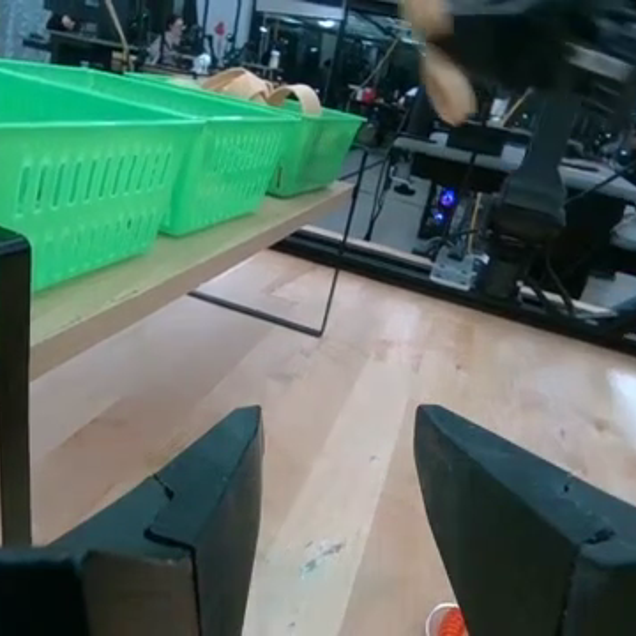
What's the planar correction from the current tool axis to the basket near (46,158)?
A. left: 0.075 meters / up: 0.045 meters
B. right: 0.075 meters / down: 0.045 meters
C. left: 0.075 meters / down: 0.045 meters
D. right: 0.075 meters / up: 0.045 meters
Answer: A. left: 0.075 meters / up: 0.045 meters
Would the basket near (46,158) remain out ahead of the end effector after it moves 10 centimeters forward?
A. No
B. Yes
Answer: A. No
